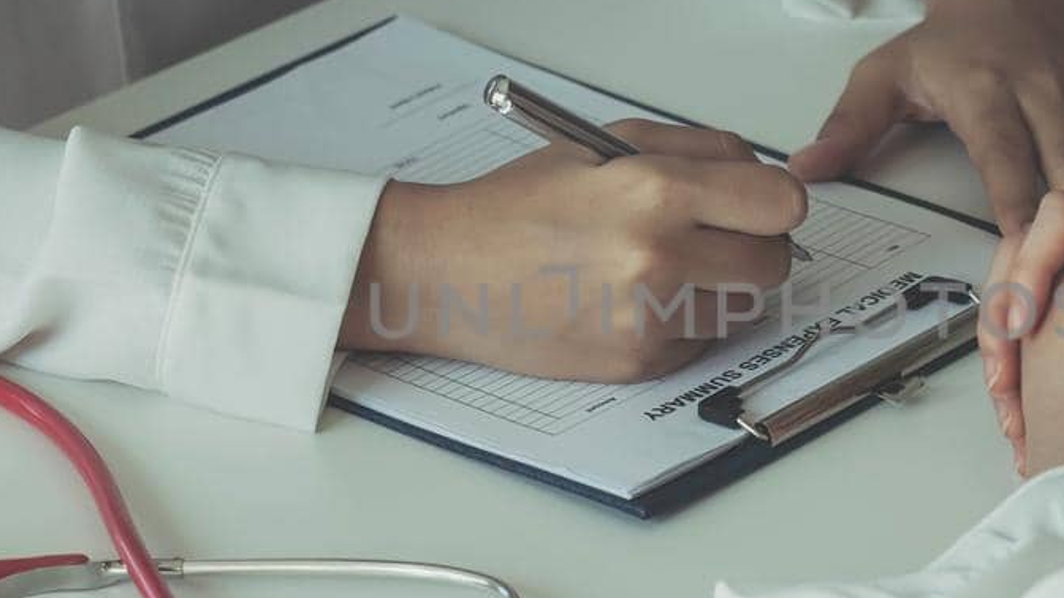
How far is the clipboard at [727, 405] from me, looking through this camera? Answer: 1165 mm from the camera.
